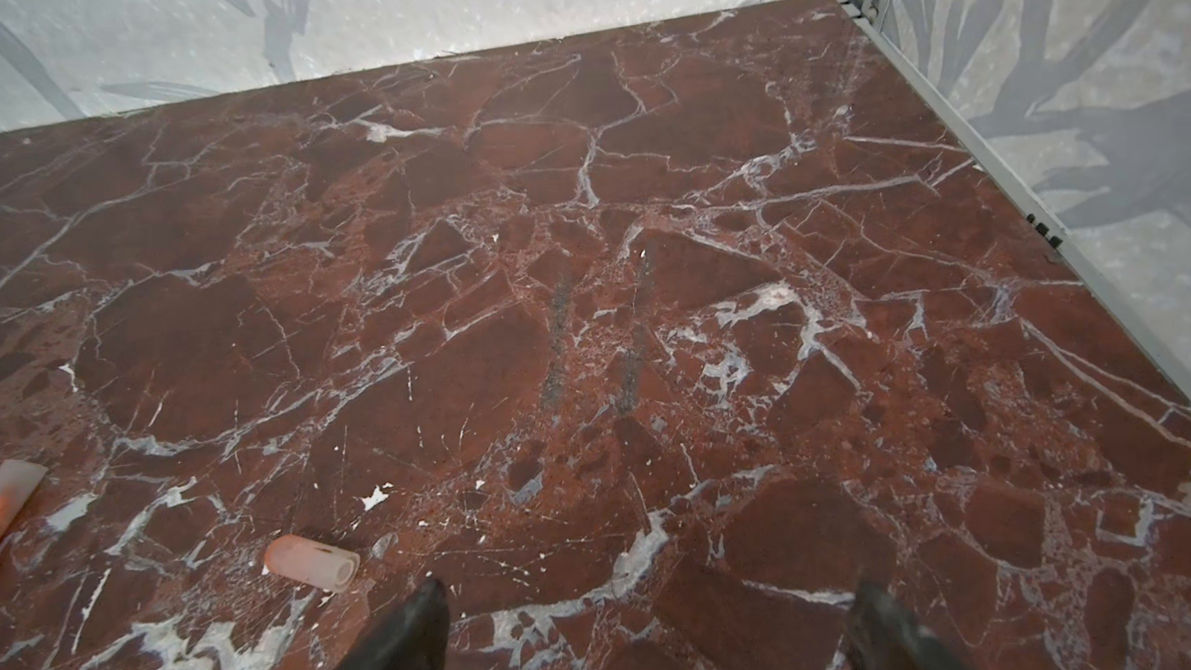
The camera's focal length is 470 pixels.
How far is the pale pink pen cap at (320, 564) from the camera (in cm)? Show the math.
Physical span ≈ 3.9 cm
Edge pixels: (267, 548), (353, 575)
Span in the image = sqrt((353 - 267)^2 + (575 - 548)^2) = 90 px
Distance from the camera = focal length * physical span / span in the image = 470 * 3.9 / 90 = 20.4 cm
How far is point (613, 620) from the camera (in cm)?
19.9
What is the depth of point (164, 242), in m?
0.338
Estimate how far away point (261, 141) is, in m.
0.394
